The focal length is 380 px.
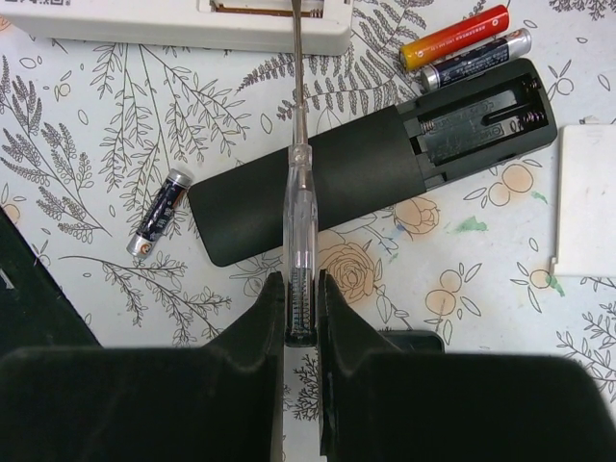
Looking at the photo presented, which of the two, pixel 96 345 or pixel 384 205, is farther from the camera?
pixel 96 345

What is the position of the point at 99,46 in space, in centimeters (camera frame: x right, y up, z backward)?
(-9.9, 8.9, -17.7)

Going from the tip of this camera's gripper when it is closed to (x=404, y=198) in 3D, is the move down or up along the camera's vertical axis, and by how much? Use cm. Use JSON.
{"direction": "up", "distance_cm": 3.4}

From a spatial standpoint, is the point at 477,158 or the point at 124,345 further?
the point at 124,345

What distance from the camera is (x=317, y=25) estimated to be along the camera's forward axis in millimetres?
148

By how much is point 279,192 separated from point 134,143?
0.252ft

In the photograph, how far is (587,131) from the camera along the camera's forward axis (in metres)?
0.150

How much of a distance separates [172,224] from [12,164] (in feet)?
0.292

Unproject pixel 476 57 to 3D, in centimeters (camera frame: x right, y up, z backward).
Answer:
(6.7, 7.0, -14.8)

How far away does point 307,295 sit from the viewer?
4.77 inches

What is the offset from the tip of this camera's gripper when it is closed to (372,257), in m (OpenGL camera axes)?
(0.029, 0.009, -0.015)

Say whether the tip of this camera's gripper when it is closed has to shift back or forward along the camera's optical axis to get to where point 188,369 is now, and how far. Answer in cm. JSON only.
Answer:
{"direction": "back", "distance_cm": 11.4}

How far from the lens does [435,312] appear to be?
162 mm

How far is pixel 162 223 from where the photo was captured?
0.554ft

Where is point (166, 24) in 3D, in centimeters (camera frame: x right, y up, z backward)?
(-5.8, 8.5, -15.1)

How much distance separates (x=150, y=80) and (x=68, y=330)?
0.420ft

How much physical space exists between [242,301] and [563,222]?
0.140 metres

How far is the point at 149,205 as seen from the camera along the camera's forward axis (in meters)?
0.176

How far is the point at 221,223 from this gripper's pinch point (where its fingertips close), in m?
0.043

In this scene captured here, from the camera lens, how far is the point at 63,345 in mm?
186

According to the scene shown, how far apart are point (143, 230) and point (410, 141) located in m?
0.120

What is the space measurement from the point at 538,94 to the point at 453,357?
14.8 centimetres

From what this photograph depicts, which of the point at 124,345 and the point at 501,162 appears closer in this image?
the point at 501,162

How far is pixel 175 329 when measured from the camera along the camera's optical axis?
176mm

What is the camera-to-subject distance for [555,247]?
15.5 centimetres
